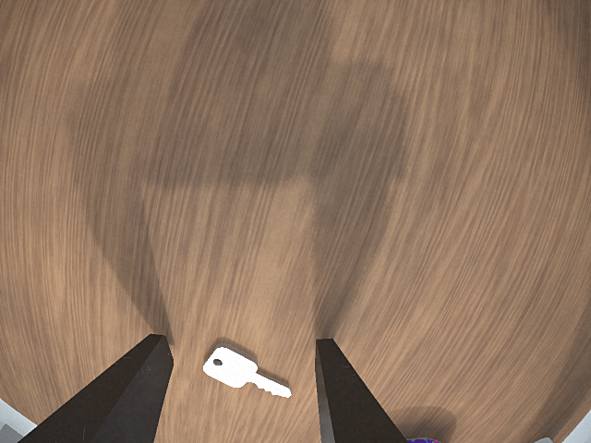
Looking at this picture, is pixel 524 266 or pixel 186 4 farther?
pixel 524 266

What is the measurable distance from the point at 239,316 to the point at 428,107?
98 millimetres

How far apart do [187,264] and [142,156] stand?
1.57 inches

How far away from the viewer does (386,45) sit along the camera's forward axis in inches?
3.12

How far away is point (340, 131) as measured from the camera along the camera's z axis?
86 millimetres

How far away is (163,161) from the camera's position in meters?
0.087

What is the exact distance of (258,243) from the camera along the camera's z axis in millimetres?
95

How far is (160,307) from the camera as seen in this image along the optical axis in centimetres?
10.1

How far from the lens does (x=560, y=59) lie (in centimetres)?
7.7

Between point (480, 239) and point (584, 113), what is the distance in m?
0.088

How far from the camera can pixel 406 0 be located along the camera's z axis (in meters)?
0.075

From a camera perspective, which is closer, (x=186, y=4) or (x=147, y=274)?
(x=186, y=4)

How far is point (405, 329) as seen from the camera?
105mm

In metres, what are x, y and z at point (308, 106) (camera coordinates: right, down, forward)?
(0.004, -0.035, 0.084)

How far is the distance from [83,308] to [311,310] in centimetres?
9.8

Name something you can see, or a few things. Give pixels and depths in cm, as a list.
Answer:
- key (241, 370): 10.5 cm

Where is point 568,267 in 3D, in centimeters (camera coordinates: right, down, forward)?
(13.9, 2.3, 10.2)
